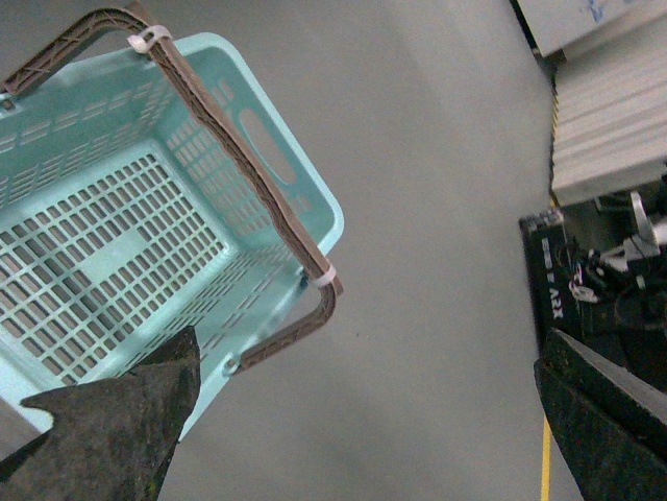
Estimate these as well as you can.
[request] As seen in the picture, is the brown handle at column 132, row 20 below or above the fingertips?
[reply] above
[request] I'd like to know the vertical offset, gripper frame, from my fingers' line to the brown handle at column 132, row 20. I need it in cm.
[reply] up 6.8
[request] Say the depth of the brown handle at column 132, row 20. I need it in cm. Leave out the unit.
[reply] 26.5
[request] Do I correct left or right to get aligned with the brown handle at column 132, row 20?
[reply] left
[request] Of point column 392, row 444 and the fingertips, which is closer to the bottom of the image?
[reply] point column 392, row 444
